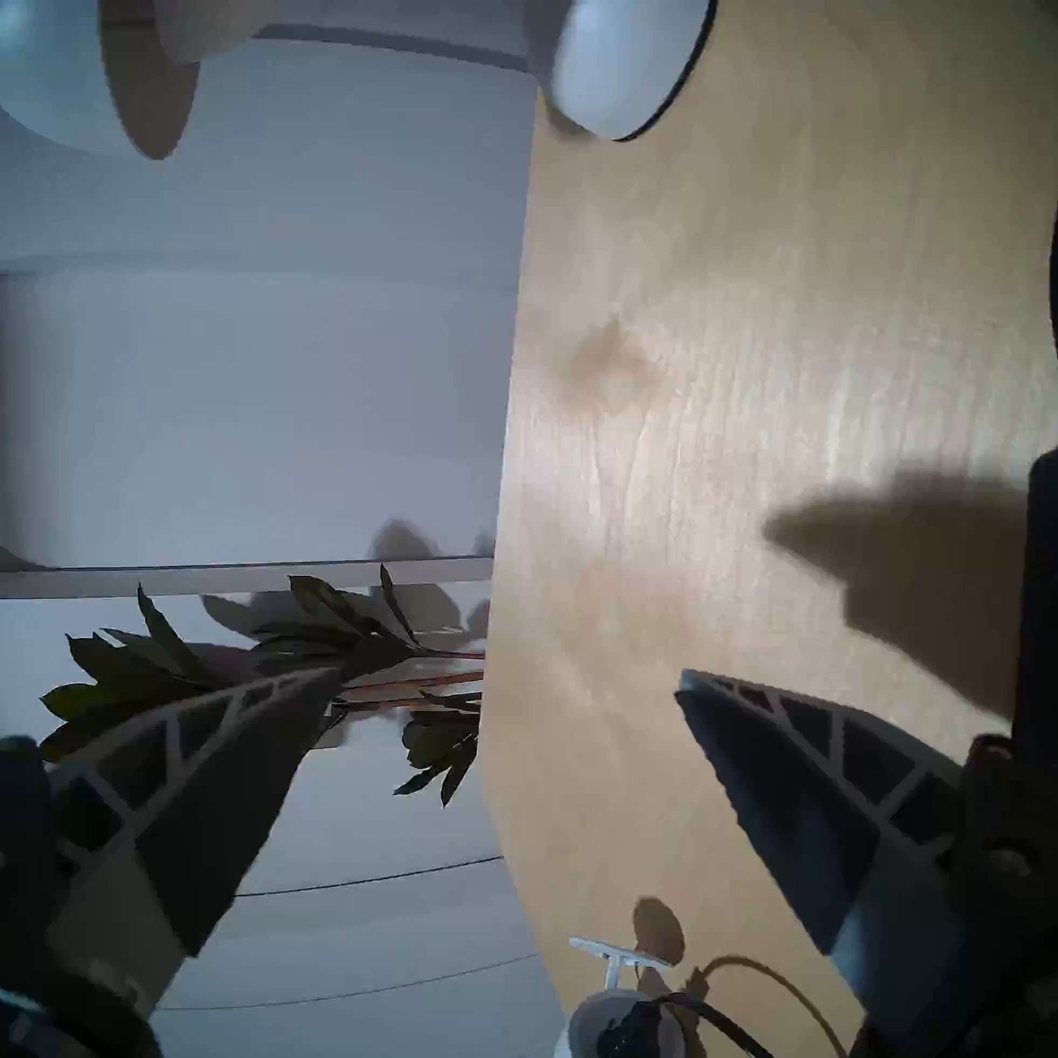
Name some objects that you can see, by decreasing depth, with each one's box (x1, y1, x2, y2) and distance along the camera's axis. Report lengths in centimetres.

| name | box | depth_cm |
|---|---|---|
| green leafy plant | [40, 567, 484, 804] | 102.6 |
| white lamp | [526, 0, 717, 140] | 19.3 |

